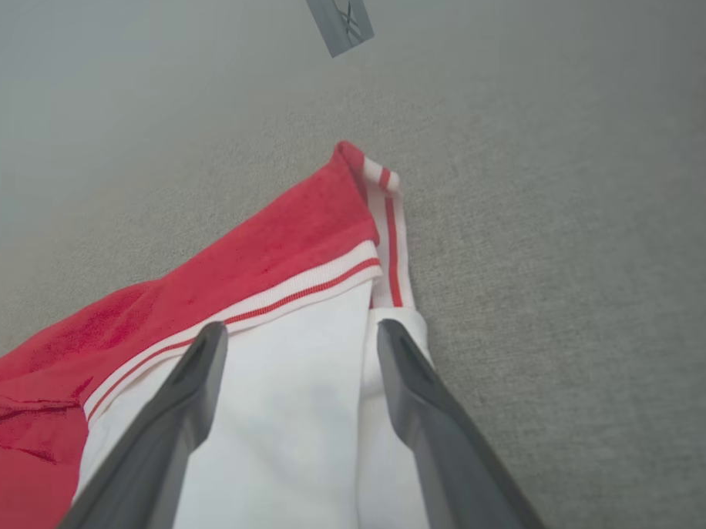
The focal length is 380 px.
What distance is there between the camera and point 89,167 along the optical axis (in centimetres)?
71.4

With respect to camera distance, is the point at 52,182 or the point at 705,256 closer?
the point at 705,256

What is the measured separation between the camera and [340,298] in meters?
0.148

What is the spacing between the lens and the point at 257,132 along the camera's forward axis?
30.9 centimetres

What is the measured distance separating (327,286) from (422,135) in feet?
0.367

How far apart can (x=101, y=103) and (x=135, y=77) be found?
86mm

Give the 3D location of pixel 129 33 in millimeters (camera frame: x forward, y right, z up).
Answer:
(561, -341, 356)

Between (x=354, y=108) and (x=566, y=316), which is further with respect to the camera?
(x=354, y=108)

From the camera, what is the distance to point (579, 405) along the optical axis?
4.74 inches

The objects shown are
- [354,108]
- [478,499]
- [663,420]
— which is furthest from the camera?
[354,108]

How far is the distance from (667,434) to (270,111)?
31.8 cm

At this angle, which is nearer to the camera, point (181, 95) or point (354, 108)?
point (354, 108)

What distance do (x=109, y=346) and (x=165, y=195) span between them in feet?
0.518

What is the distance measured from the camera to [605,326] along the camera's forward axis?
0.427 feet

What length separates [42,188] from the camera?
0.733 metres

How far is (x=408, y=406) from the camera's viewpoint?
0.083 meters

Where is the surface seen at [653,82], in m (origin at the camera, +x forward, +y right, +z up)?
(0.182, 0.127, 0.077)

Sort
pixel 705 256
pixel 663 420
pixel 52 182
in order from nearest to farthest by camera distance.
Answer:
pixel 663 420
pixel 705 256
pixel 52 182

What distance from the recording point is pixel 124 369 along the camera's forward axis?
6.71 inches

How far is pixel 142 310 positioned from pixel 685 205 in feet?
0.774

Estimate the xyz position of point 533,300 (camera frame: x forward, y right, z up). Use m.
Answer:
(0.143, 0.063, -0.013)

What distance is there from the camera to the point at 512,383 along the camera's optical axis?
13.0 centimetres

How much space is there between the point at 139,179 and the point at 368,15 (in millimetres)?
428
